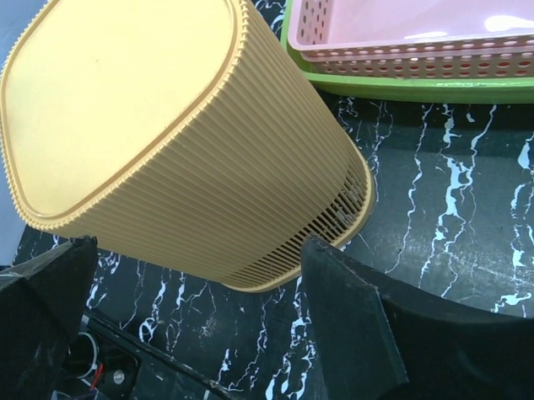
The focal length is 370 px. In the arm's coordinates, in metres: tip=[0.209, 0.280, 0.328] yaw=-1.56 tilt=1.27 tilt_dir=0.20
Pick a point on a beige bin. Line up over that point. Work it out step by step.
Beige bin: pixel (183, 156)
Where the gripper would land: (355, 296)
Offset right in the picture ≈ -0.026 m
Offset up in the picture ≈ 0.058 m
Picture right, in the arm's axes = (cos(yaw), sin(yaw)) = (cos(-1.56), sin(-1.56)) = (0.011, -1.000)
Picture up, in the arm's axes = (-sin(yaw), cos(yaw)) = (1.000, 0.011)
Move = offset right × picture right + offset up × picture up = -0.026 × (0.011, -1.000) + 0.058 × (1.000, 0.011) = (0.058, 0.027) m
New position = tip + move = (0.209, 0.280) + (0.058, 0.027) = (0.267, 0.307) m
Length of the move = √(0.058² + 0.027²) = 0.064 m
Already lined up (within 0.02 m)? 0.064 ≥ 0.02, so no
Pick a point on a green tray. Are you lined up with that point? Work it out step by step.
Green tray: pixel (531, 88)
Where the gripper would land: (355, 296)
Offset right in the picture ≈ 0.181 m
Offset up in the picture ≈ 0.157 m
Picture right, in the arm's axes = (cos(yaw), sin(yaw)) = (cos(-1.56), sin(-1.56)) = (0.011, -1.000)
Picture up, in the arm's axes = (-sin(yaw), cos(yaw)) = (1.000, 0.011)
Move = offset right × picture right + offset up × picture up = 0.181 × (0.011, -1.000) + 0.157 × (1.000, 0.011) = (0.159, -0.179) m
New position = tip + move = (0.209, 0.280) + (0.159, -0.179) = (0.368, 0.101) m
Length of the move = √(0.159² + (-0.179)²) = 0.239 m
Lined up (within 0.02 m)? 0.239 ≥ 0.02, so no
